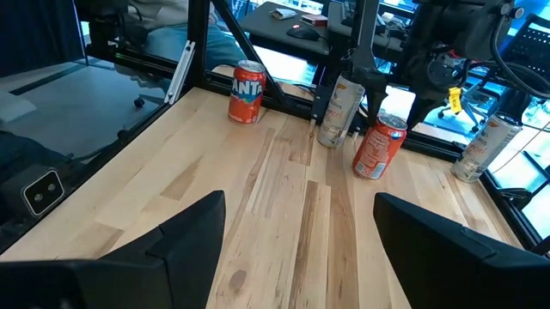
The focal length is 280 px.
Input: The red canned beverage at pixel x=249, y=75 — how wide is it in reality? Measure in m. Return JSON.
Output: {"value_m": 0.061}
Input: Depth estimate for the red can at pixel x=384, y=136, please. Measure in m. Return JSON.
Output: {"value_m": 0.491}
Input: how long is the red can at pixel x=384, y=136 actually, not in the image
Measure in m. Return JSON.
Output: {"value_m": 0.129}
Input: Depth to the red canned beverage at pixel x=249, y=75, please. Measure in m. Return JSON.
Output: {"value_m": 0.538}
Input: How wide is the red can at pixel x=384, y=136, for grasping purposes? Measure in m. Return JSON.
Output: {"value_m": 0.062}
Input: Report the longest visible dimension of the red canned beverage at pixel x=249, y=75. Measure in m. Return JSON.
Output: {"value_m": 0.126}
